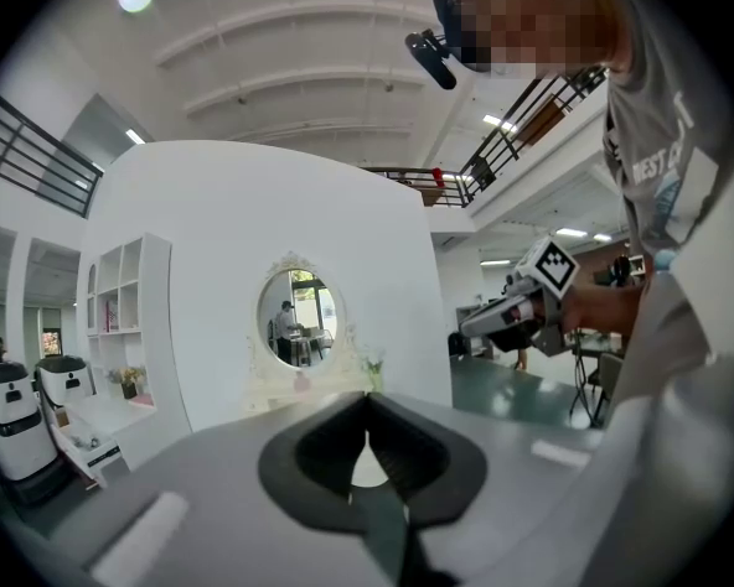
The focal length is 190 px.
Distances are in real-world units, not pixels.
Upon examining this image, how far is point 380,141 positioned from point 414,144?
95.7cm

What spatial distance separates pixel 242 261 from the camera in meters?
1.009

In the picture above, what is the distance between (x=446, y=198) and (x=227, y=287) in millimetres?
3713

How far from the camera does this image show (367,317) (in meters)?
1.065

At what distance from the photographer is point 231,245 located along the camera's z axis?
1.014 m

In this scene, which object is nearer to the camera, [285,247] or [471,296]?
[285,247]

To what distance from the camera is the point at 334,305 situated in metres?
1.055

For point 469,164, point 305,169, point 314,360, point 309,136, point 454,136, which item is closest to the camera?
point 314,360

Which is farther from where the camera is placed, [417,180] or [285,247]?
[417,180]

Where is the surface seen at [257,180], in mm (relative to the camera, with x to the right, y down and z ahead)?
(-766, -810, 1087)

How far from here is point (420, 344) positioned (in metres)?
1.112

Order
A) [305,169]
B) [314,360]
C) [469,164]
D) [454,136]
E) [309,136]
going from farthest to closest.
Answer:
[309,136] → [454,136] → [469,164] → [305,169] → [314,360]

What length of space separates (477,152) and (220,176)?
3.952 m

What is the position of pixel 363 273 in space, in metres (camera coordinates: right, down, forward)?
(-0.018, -0.122, 1.098)

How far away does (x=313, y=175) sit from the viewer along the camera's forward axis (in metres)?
1.140

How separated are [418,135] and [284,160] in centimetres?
480.6

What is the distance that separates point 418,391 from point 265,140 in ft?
21.280

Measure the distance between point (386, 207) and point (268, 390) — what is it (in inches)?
53.51

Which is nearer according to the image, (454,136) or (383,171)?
(383,171)

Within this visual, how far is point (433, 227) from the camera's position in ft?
9.635

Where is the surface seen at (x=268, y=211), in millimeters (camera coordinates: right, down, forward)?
(-630, -536, 1062)

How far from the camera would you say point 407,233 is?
1.200 m

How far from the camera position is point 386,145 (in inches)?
175.47
